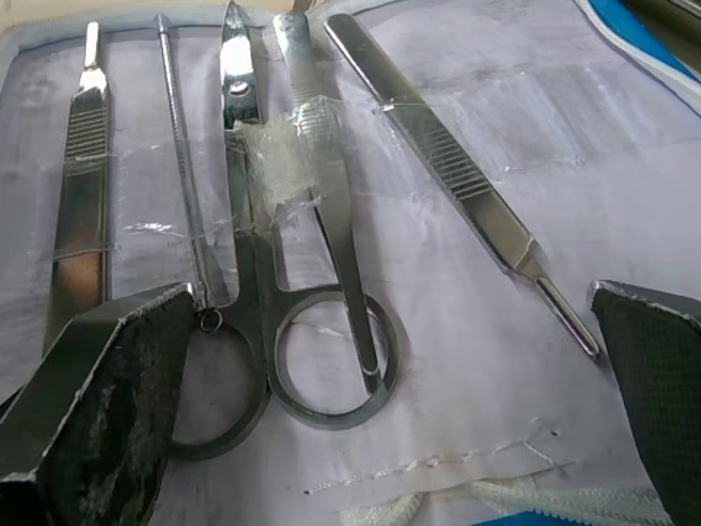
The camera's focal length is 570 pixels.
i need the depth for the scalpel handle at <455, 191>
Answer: approximately 11.5 centimeters
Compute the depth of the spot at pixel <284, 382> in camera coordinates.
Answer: approximately 9.4 centimeters
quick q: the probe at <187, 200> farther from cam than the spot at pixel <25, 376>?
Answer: yes
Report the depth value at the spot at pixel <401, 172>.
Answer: approximately 12.0 centimeters
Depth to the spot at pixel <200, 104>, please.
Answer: approximately 13.6 centimeters
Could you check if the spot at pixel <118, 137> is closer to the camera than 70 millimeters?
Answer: no
